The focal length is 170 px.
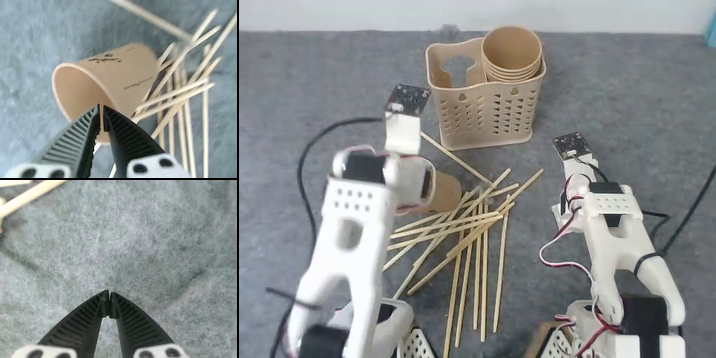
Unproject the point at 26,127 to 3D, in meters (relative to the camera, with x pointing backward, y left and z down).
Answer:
(-0.231, 0.128, 0.051)

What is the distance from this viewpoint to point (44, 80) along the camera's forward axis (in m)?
0.21

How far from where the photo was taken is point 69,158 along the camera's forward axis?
0.267 ft

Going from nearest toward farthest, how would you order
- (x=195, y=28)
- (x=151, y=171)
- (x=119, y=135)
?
(x=151, y=171) < (x=119, y=135) < (x=195, y=28)

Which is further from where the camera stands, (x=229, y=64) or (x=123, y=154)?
(x=229, y=64)

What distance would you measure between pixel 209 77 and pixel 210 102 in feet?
0.10

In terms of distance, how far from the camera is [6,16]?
7.74 inches

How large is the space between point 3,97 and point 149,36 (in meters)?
0.20

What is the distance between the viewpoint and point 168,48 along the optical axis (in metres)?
0.20

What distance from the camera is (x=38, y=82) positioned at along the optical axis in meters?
0.21

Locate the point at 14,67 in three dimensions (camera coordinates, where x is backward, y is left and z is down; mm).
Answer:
(-209, 131, -28)

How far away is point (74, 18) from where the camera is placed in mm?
194

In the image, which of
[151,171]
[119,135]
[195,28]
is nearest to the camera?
[151,171]

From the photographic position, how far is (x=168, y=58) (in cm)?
20.3

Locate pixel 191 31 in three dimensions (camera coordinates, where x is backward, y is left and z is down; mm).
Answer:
(-195, -84, -68)

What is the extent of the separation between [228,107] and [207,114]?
0.087 ft

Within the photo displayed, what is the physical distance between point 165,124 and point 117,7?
0.517 ft

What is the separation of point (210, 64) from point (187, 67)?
26mm

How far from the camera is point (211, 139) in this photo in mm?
225

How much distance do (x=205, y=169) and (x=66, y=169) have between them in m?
0.23

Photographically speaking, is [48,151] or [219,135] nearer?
[48,151]

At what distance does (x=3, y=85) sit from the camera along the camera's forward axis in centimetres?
21.5

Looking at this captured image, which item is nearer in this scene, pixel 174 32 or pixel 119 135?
pixel 119 135
